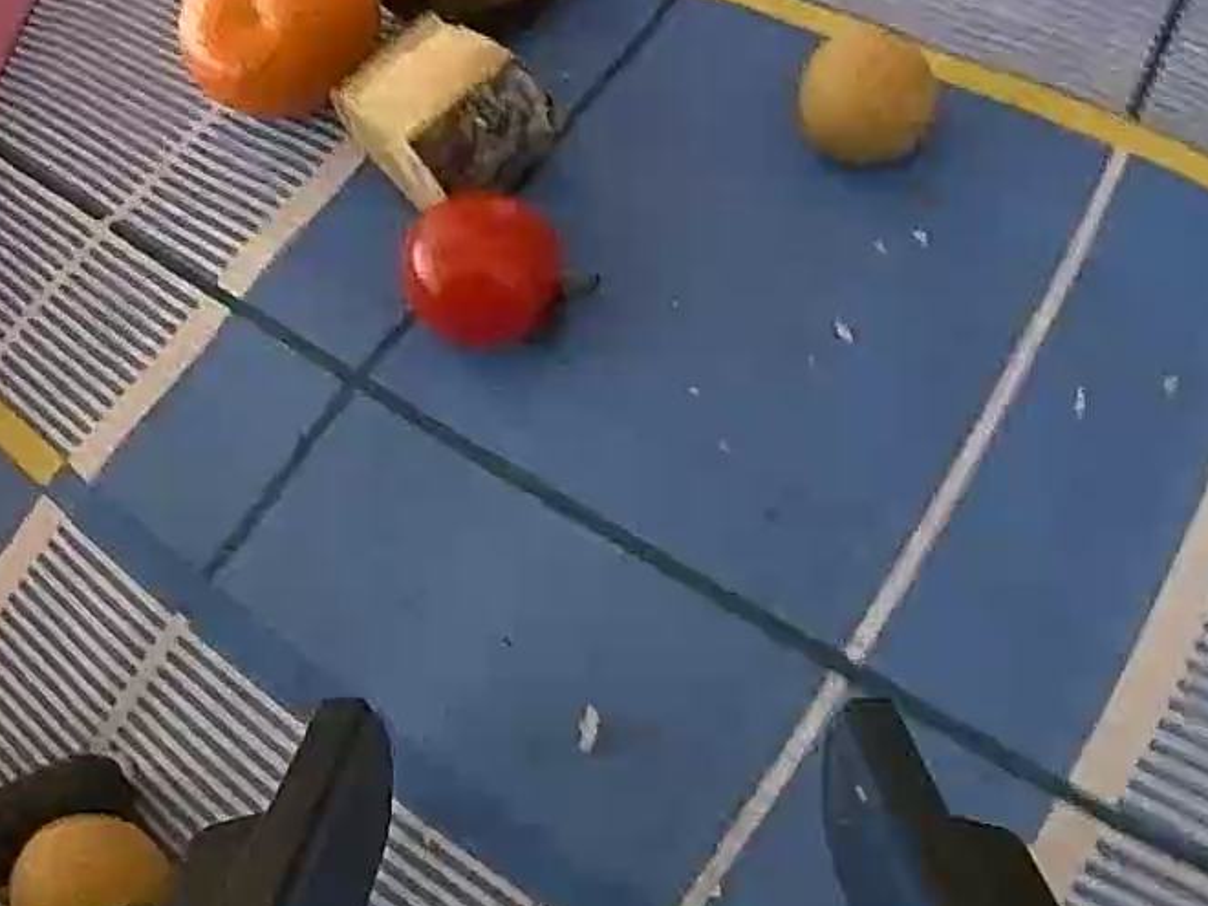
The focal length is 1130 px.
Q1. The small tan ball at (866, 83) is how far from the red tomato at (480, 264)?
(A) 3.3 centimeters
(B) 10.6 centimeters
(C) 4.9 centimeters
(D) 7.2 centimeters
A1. (D)

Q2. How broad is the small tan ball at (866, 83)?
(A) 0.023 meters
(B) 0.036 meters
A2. (A)

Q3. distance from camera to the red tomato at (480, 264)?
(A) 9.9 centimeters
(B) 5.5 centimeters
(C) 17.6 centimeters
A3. (C)

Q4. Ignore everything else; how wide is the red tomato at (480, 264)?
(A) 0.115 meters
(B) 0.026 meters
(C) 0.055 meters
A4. (B)

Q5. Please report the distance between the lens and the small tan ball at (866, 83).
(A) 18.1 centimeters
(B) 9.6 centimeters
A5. (A)

